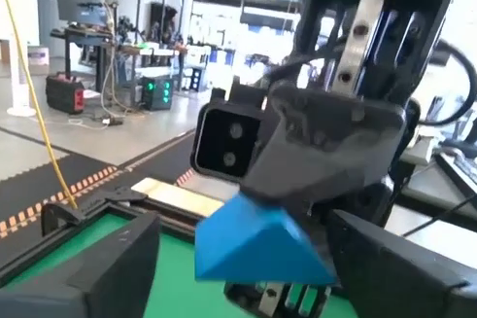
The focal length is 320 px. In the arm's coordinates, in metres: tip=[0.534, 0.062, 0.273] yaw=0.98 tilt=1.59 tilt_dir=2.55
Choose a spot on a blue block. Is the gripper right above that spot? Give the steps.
Blue block: pixel (255, 245)
Going straight down, the gripper lands at: (240, 229)
Error right in the image ≈ 0.001 m
Error up in the image ≈ -0.022 m
Image right, in the arm's axes = (cos(yaw), sin(yaw)) = (cos(0.98), sin(0.98)) = (0.557, 0.830)
Image up, in the arm's axes = (-sin(yaw), cos(yaw)) = (-0.830, 0.557)
Move = error right · image right + error up · image up = 0.001 · (0.557, 0.830) + (-0.022) · (-0.830, 0.557) = (0.019, -0.011) m
Target = tip + move = (0.534, 0.062) + (0.019, -0.011) = (0.553, 0.051) m
Distance to move = √(0.019² + (-0.011)²) = 0.022 m
Lined up (within 0.02 m)? 0.022 ≥ 0.02, so no
